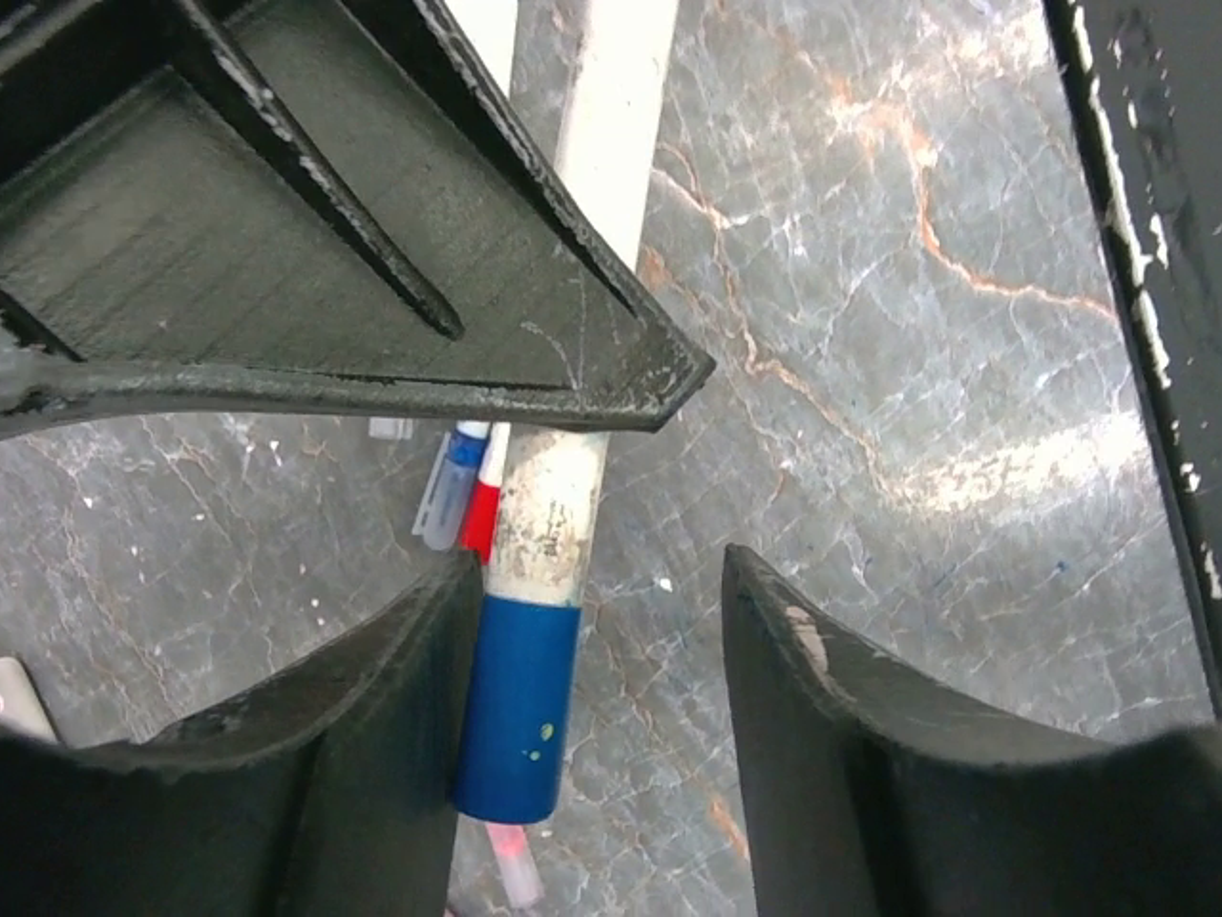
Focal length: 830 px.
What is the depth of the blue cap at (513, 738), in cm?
11.7
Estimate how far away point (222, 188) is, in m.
0.096
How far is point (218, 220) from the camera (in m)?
0.096
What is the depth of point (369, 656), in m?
0.094
